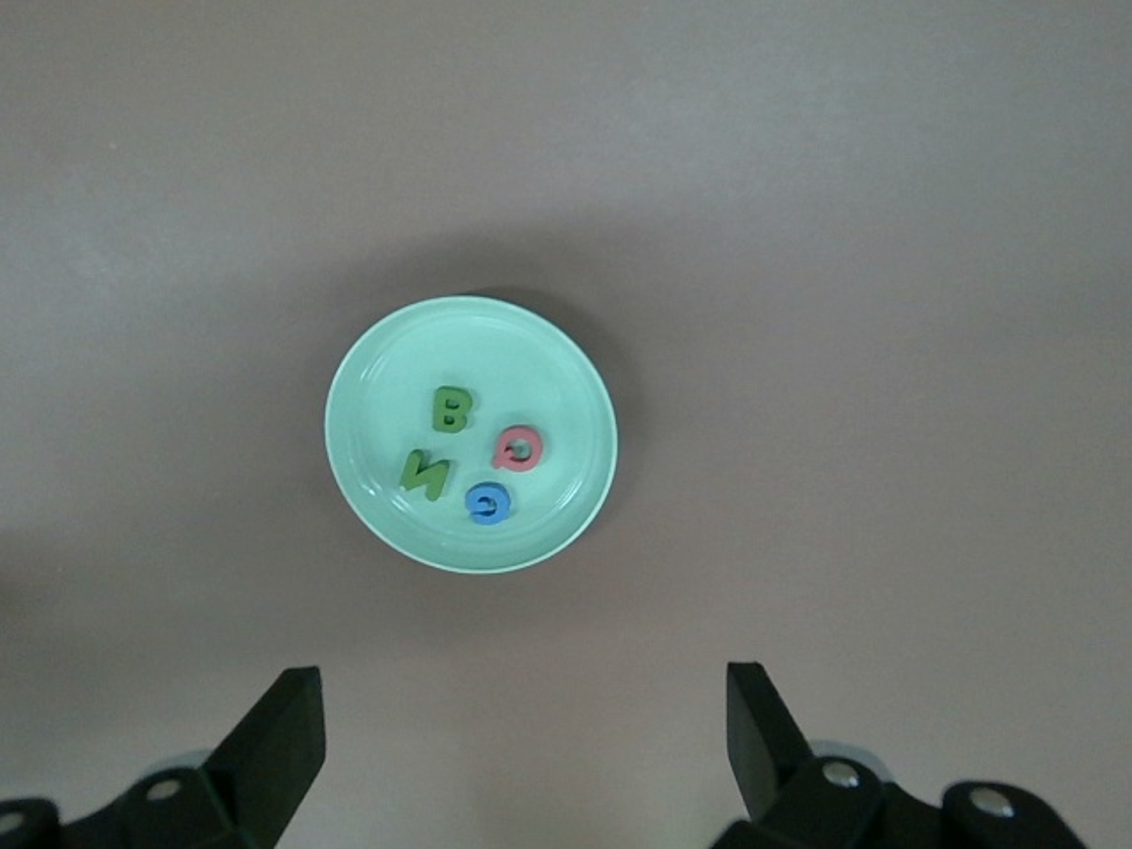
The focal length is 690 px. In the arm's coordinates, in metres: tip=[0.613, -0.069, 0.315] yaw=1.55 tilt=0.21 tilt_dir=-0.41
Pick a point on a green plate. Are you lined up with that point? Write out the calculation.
Green plate: pixel (520, 370)
Where the gripper would land: (586, 376)
Offset right in the picture ≈ -0.044 m
Offset up in the picture ≈ 0.001 m
Picture right, in the arm's axes = (cos(yaw), sin(yaw)) = (cos(1.55), sin(1.55)) = (0.021, 1.000)
Picture up, in the arm's axes = (-sin(yaw), cos(yaw)) = (-1.000, 0.021)
Move = offset right × picture right + offset up × picture up = -0.044 × (0.021, 1.000) + 0.001 × (-1.000, 0.021) = (-0.002, -0.044) m
Goal = tip + move = (0.613, -0.069) + (-0.002, -0.044) = (0.611, -0.113) m
Length of the move = √((-0.002)² + (-0.044)²) = 0.044 m
Lined up (within 0.02 m)? 0.044 ≥ 0.02, so no
